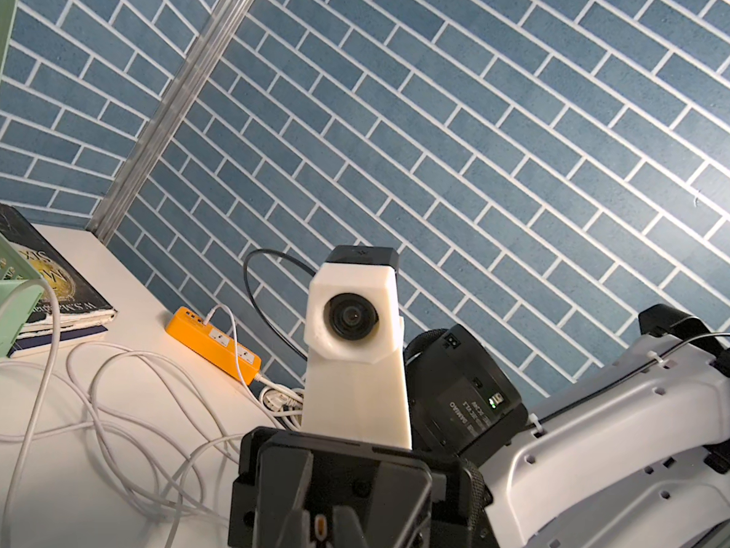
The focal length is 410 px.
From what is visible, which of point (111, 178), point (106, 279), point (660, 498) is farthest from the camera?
point (111, 178)

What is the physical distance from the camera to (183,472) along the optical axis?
401 millimetres

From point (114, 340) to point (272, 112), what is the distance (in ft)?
1.43

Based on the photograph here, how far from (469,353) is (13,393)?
38.4 cm

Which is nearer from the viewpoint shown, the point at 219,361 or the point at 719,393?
the point at 719,393

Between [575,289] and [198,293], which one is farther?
[198,293]

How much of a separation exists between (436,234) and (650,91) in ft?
1.14

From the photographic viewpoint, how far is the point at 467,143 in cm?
67.3

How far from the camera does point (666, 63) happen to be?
63.3cm

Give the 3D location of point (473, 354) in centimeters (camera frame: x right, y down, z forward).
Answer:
(5.9, 4.2, 23.6)

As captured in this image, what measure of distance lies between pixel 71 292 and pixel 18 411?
0.575 feet

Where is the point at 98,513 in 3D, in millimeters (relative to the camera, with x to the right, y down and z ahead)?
(-215, 180, 307)

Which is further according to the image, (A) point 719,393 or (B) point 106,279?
(B) point 106,279

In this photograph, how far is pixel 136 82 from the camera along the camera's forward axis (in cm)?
65.8

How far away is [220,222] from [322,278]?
25.14 inches

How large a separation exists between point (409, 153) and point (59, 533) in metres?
0.62

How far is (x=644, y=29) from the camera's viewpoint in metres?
0.64

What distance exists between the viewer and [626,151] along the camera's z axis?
0.64 metres

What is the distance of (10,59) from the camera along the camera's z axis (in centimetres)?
47.8

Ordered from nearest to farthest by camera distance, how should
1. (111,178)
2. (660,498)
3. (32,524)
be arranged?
1. (32,524)
2. (660,498)
3. (111,178)

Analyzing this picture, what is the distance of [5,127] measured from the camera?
0.52 metres

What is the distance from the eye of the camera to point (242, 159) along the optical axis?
71.9cm

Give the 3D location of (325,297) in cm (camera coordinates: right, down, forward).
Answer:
(-1.5, 0.8, 14.5)
